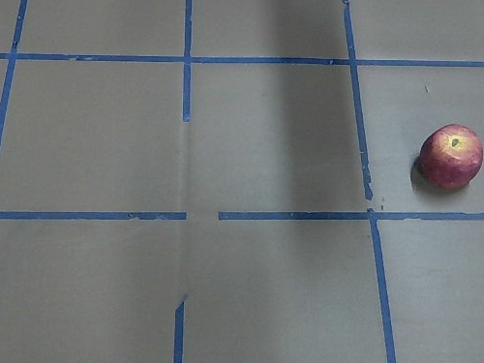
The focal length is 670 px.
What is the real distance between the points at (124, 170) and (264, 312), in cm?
25.4
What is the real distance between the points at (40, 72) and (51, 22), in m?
0.09
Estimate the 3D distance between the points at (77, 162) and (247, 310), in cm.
29.3
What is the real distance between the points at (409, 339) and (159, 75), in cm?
47.6
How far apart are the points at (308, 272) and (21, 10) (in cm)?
56.2
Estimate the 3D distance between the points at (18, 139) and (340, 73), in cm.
45.6
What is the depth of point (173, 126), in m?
0.91
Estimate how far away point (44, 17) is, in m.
0.99
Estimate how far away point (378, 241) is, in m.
0.85
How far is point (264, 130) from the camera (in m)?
0.92
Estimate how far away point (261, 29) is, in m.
1.00
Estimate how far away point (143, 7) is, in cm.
102.1
